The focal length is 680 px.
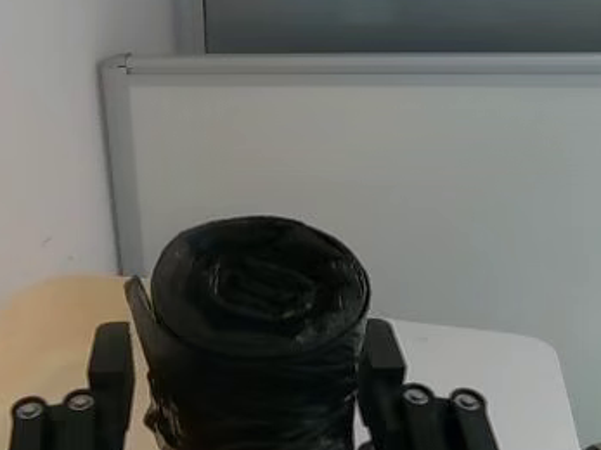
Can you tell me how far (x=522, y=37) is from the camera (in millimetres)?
1107

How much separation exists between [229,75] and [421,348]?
366 millimetres

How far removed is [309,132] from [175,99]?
0.158m

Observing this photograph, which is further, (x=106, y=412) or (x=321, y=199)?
(x=321, y=199)

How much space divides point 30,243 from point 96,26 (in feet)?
0.889

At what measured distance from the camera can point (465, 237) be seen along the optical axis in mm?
813

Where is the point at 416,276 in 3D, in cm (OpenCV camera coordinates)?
(13.7, 6.2, 83.2)

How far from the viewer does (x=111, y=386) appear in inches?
6.09

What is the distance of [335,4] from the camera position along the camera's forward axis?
113.1cm

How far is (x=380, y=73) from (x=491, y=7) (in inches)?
16.78

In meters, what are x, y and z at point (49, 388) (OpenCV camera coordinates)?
(-0.219, 0.142, 0.568)

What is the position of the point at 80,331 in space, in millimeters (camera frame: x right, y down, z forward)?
(-204, 99, 611)

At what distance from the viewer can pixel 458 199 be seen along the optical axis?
2.627 ft

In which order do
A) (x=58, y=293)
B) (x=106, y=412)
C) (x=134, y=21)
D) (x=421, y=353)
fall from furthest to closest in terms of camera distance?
(x=134, y=21)
(x=421, y=353)
(x=58, y=293)
(x=106, y=412)

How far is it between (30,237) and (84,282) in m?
0.101

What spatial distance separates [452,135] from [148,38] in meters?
0.442

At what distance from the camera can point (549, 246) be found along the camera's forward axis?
2.647ft

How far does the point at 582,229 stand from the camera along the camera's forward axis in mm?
798

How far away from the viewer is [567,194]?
788mm

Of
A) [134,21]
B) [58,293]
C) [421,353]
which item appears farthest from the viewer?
[134,21]

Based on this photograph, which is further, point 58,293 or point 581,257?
point 581,257

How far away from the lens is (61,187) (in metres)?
0.715
